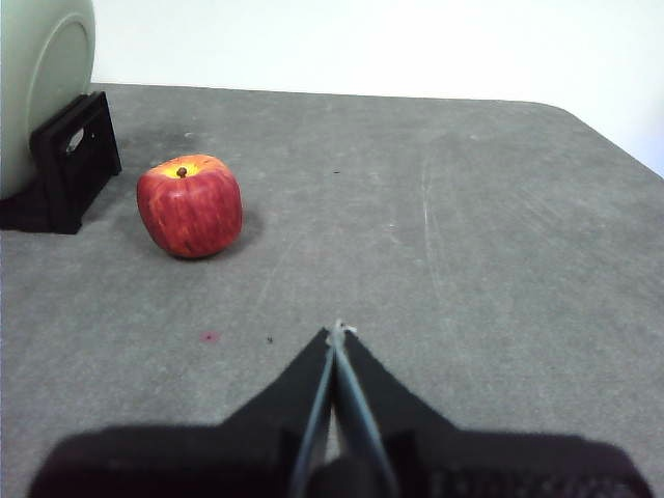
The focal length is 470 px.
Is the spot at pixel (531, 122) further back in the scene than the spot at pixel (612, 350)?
Yes.
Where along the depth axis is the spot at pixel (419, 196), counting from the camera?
0.462 meters.
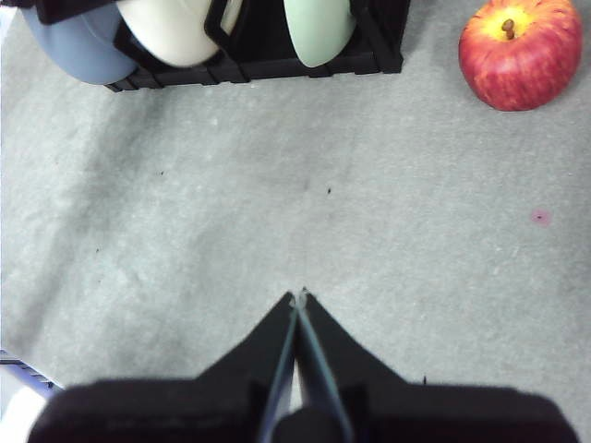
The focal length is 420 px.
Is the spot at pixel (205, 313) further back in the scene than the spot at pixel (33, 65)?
No.
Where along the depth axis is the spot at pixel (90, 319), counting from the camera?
0.470 meters.
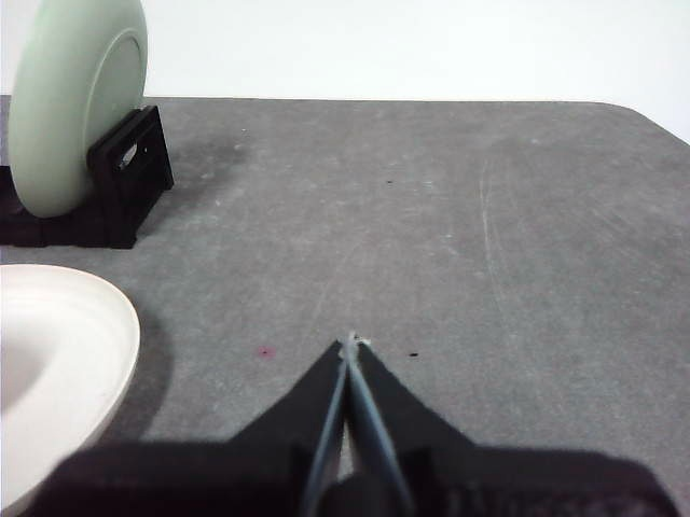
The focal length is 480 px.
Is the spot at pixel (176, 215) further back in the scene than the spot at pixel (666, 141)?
No.
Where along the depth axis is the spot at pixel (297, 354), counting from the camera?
0.292 meters.
